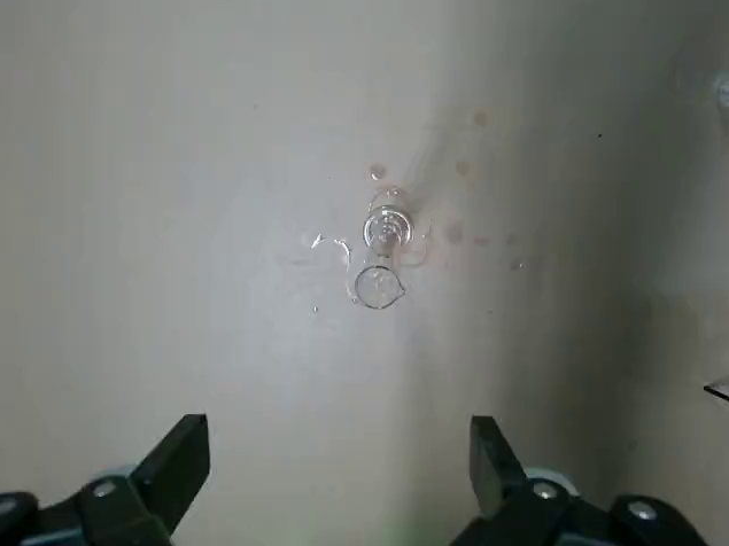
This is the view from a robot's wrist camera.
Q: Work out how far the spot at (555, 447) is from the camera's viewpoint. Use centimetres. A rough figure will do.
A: 58
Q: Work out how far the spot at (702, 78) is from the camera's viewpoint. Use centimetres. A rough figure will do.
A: 46
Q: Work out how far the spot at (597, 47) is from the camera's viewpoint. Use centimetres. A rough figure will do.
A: 46
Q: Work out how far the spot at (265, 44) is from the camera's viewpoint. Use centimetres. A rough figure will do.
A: 49
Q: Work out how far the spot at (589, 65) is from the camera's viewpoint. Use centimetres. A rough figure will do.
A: 47
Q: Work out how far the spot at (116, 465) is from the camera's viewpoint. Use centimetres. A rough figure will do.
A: 64
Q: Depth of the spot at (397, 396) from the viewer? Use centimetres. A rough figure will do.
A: 58
